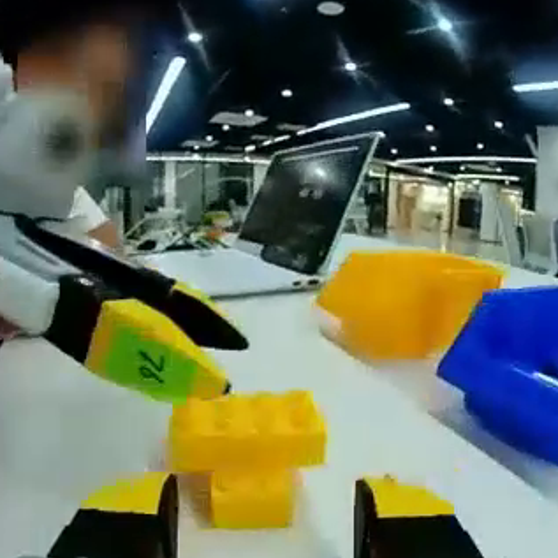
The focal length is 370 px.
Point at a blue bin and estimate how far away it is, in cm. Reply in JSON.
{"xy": [548, 363], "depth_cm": 25.4}
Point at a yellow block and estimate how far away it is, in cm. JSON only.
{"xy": [240, 430], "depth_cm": 13.7}
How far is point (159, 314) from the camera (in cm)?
13.3
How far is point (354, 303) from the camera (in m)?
0.332
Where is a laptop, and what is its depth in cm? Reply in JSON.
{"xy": [282, 249], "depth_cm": 62.2}
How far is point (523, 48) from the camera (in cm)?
220.4
